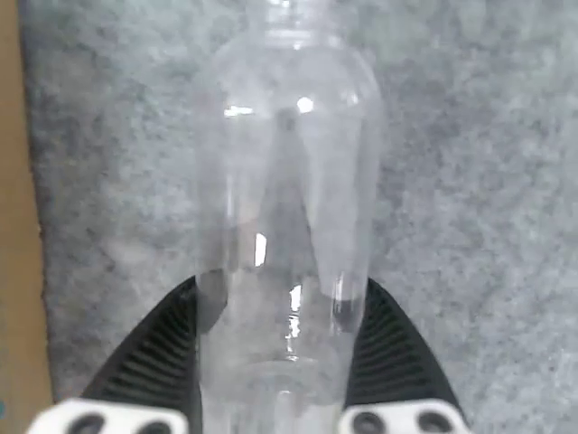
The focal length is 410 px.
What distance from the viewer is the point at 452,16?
4.69 inches

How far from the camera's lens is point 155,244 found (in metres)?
0.13

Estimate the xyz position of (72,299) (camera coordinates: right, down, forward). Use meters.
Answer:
(-0.070, 0.028, 0.136)

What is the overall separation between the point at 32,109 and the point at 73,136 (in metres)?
0.01

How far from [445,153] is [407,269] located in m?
0.04

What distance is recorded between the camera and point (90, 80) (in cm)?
12.2

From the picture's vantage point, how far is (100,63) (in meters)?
0.12

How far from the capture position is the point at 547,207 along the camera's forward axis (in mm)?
129

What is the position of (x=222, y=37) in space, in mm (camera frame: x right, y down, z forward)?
(-18, -51, 119)

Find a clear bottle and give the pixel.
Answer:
(289,163)

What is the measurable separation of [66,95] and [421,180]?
110mm

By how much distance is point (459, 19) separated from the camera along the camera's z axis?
11.9 cm

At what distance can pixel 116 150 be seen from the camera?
12.6 cm

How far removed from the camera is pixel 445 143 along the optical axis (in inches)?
4.94

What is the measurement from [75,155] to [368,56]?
0.09 meters
